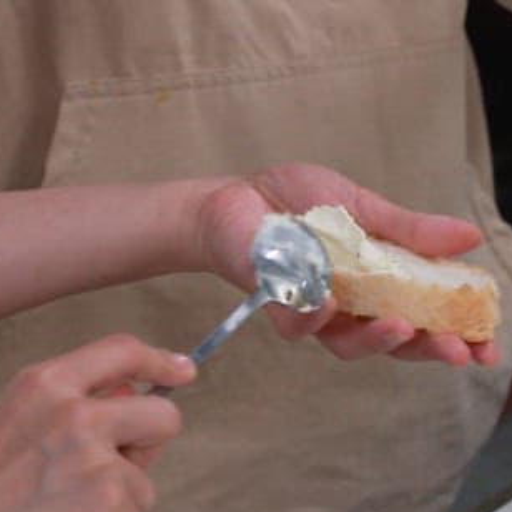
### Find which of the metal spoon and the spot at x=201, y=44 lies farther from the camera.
Of the metal spoon and the spot at x=201, y=44, the one sitting further away is the spot at x=201, y=44.

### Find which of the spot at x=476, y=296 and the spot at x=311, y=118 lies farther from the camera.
Of the spot at x=476, y=296 and the spot at x=311, y=118, the one sitting further away is the spot at x=311, y=118.

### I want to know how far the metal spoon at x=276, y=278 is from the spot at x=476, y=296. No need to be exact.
From the metal spoon at x=276, y=278 to the spot at x=476, y=296 it is 11 cm.

